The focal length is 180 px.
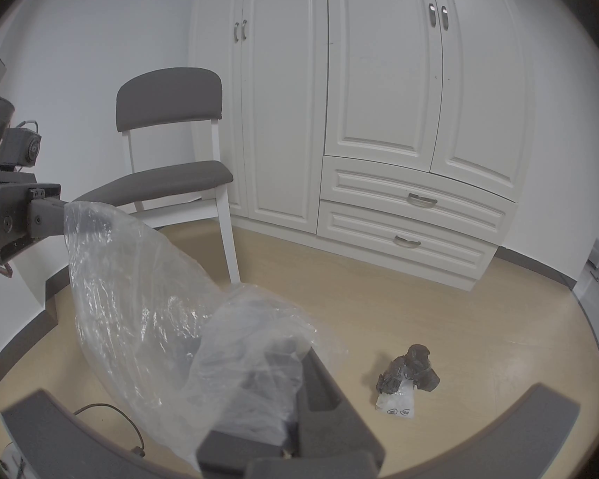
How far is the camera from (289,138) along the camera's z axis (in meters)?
0.70

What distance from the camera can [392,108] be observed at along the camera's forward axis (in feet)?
1.67

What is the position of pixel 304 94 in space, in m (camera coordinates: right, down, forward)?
(0.027, -0.560, 0.591)

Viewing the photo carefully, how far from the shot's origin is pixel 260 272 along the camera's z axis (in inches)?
29.01

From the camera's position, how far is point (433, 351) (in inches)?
17.07

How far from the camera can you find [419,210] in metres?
0.61

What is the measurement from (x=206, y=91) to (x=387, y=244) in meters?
0.91

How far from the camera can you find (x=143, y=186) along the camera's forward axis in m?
0.26

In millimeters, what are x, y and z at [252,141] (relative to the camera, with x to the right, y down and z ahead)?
(-214, -460, 768)

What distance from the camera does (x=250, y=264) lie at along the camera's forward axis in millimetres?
777

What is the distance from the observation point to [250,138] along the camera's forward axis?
766 millimetres

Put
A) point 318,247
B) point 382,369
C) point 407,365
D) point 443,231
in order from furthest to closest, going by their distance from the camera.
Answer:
1. point 318,247
2. point 443,231
3. point 382,369
4. point 407,365

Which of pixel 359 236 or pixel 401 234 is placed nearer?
pixel 401 234

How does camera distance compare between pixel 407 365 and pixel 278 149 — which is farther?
pixel 278 149

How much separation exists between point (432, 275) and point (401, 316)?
303 mm

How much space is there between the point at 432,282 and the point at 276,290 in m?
0.70

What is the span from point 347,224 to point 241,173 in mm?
579

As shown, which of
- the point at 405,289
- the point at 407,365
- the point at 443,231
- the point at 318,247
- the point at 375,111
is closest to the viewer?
the point at 407,365

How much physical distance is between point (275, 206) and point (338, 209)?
1.028 feet

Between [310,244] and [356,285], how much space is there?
322 mm

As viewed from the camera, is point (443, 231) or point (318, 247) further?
point (318, 247)

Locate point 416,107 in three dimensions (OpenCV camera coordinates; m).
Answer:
(0.399, -0.443, 0.473)

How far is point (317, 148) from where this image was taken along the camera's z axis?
2.230 feet
